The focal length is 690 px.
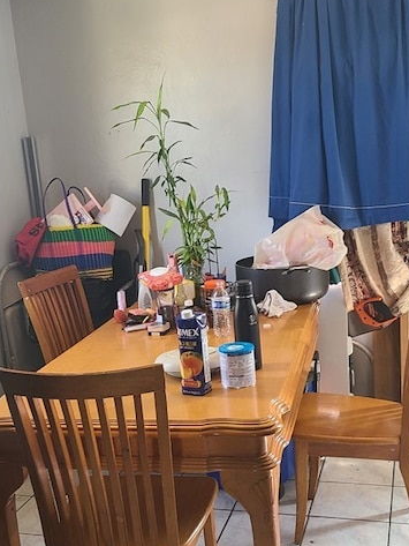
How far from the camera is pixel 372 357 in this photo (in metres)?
3.29

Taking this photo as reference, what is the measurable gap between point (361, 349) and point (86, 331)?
1300mm

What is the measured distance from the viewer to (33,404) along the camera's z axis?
1.61 m

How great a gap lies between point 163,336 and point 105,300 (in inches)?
33.0

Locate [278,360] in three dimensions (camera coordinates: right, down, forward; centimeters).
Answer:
(23, 28, 218)

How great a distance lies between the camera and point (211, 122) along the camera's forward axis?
3.29 meters

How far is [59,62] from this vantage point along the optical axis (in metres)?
3.43

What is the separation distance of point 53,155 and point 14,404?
2.13 meters

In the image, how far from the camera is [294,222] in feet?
9.70

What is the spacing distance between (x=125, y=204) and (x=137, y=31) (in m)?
0.81

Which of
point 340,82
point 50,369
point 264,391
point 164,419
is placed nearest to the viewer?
point 164,419

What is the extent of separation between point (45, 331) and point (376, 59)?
1745 mm

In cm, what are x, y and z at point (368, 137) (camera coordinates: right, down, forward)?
(68, -56, 299)

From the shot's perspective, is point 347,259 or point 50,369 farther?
point 347,259

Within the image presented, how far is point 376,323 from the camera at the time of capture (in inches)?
123

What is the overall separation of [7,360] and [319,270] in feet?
4.98

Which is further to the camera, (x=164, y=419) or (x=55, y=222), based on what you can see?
(x=55, y=222)

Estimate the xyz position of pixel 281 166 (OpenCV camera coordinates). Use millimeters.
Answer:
(340, -469, 3139)

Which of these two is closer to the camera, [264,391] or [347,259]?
[264,391]

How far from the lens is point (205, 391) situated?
6.27ft

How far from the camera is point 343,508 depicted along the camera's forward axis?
267cm

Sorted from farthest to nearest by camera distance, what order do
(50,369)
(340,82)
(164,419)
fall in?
(340,82) → (50,369) → (164,419)

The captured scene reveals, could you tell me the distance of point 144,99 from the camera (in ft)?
11.0
